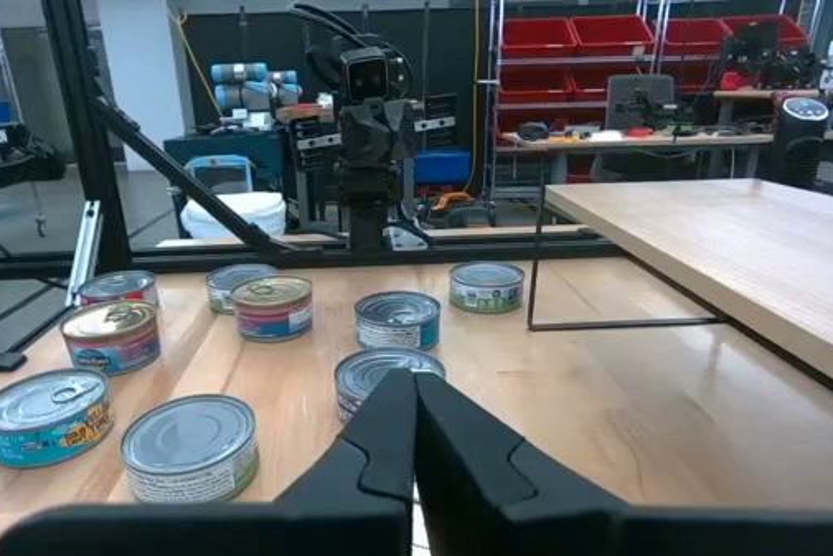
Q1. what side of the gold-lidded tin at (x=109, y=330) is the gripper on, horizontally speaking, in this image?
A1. right

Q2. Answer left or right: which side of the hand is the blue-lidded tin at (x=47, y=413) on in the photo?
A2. left

